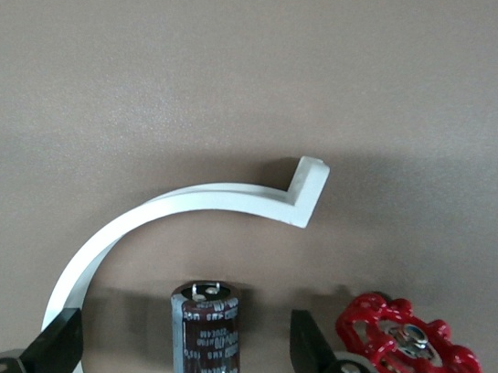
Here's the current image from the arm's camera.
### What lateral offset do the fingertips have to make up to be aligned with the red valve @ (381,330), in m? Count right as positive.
0.080

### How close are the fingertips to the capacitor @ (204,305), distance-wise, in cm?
2.9

